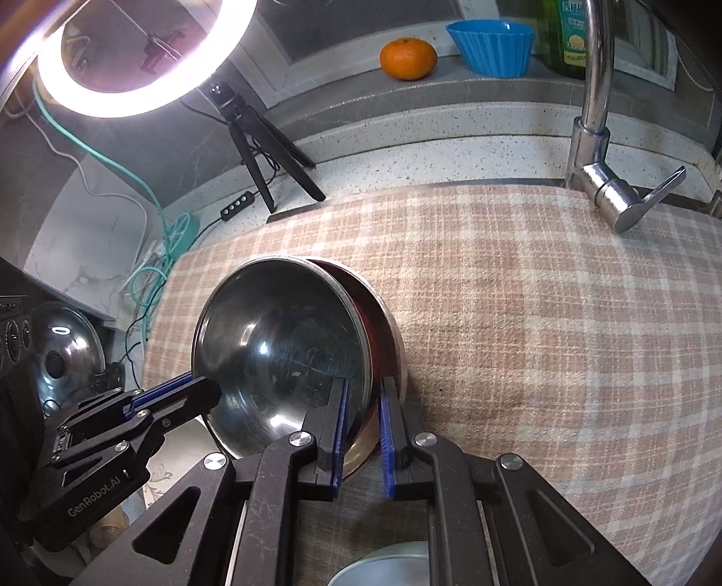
Which object lies further away from the lens, the steel bowl seen at (280, 343) or the red bowl seen at (384, 325)? the steel bowl
I need to know: is the spot at (553, 231) over 10 centimetres from the camera? True or false? true
Check the photo: how much farther is the spot at (245, 259) than the spot at (168, 391)? A rough figure will do. Say it as you would aloud. nineteen centimetres
Give me the depth of the spot at (518, 181). A rough figure will do. Say it as you would aloud. twenty-five centimetres
